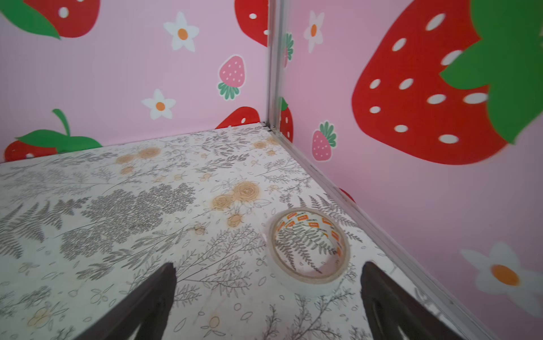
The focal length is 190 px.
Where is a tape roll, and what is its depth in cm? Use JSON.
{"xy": [314, 231], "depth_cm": 24.6}
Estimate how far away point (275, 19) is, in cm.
42.2
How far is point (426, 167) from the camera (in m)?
0.226
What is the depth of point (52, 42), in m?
0.317
